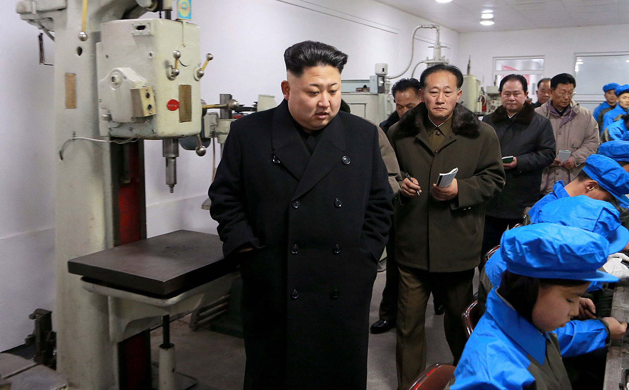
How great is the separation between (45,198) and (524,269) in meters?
2.25

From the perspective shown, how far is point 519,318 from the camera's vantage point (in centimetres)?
101

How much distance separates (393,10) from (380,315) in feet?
15.1

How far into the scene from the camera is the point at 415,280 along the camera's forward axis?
202 cm

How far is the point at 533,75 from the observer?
339 inches

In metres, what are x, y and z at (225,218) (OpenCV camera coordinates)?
(-0.25, 0.07, 1.45)

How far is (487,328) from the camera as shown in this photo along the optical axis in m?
1.02

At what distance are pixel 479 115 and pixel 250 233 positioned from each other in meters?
4.05

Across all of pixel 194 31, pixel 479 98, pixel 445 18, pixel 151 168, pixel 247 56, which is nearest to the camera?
pixel 194 31

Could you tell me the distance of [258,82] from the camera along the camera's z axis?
157 inches

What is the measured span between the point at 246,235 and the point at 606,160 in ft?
4.26

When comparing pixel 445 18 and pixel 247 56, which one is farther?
pixel 445 18

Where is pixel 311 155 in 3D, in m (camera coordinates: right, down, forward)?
(-0.01, -0.11, 1.44)

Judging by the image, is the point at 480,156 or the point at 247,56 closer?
the point at 480,156

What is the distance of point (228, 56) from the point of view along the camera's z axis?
3.62 meters

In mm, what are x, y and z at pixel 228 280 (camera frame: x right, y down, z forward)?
(-286, 283, 1720)

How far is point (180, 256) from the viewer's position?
68.1 inches

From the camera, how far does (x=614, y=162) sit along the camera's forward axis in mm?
1808

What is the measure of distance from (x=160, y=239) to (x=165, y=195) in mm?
1272

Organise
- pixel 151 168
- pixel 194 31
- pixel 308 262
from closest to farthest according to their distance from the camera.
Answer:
pixel 308 262 → pixel 194 31 → pixel 151 168

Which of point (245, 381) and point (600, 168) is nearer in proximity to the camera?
point (245, 381)

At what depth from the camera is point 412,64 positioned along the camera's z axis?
7.03 metres

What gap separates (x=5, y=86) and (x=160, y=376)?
57.5 inches
